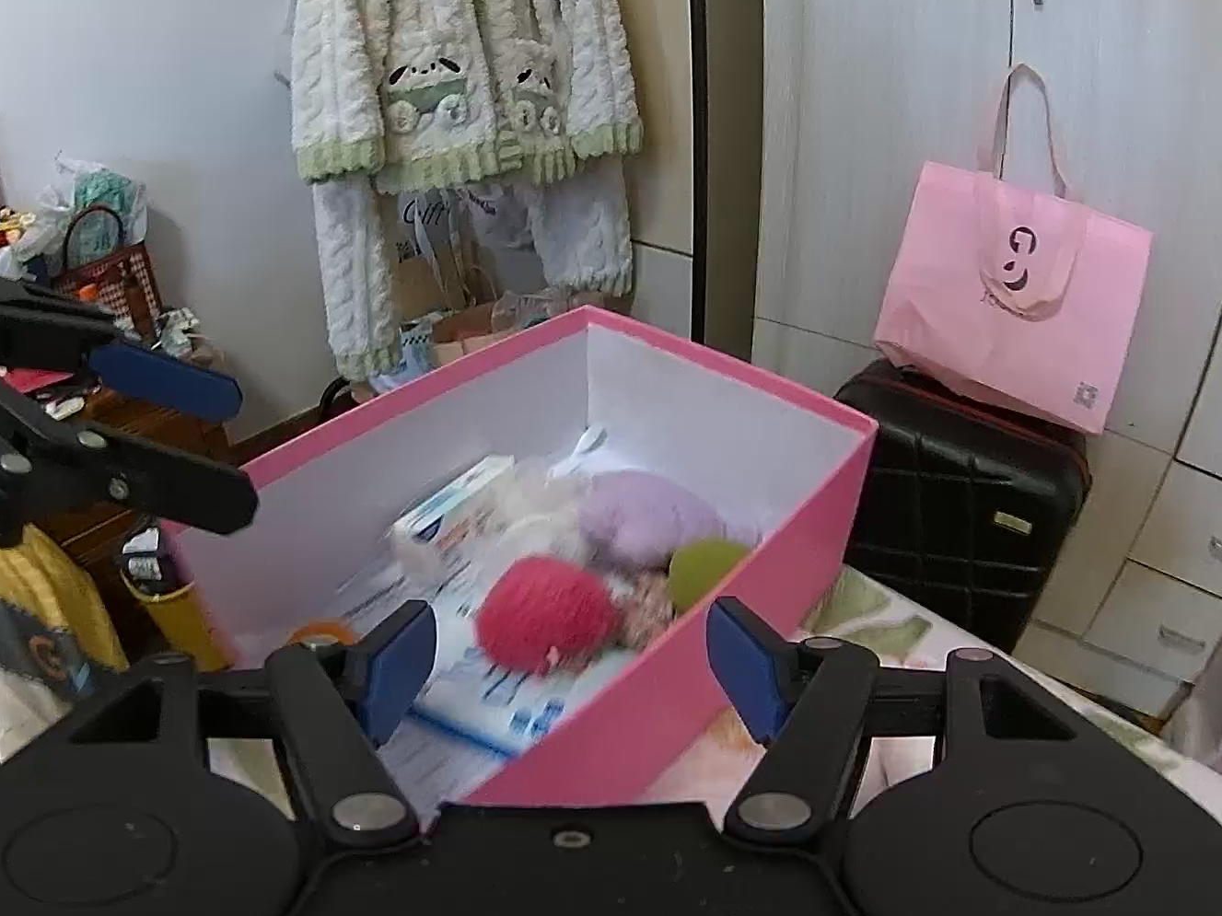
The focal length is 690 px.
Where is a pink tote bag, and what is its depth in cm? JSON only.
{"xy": [1011, 290], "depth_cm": 66.1}
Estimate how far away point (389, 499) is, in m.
0.373
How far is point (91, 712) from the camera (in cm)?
6.6
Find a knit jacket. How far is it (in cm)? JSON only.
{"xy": [459, 37], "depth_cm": 82.2}
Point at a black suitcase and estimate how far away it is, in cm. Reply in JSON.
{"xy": [975, 494], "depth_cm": 69.6}
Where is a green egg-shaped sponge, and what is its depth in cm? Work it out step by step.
Location: (699, 564)
Edge pixels: (671, 595), (725, 538)
Apparent size = sqrt((725 - 671)^2 + (595 - 538)^2) = 79 px
Actual size: about 3.7 cm
Depth = focal length * actual size / apparent size = 690 * 3.7 / 79 = 32.3 cm
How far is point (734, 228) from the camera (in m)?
1.195
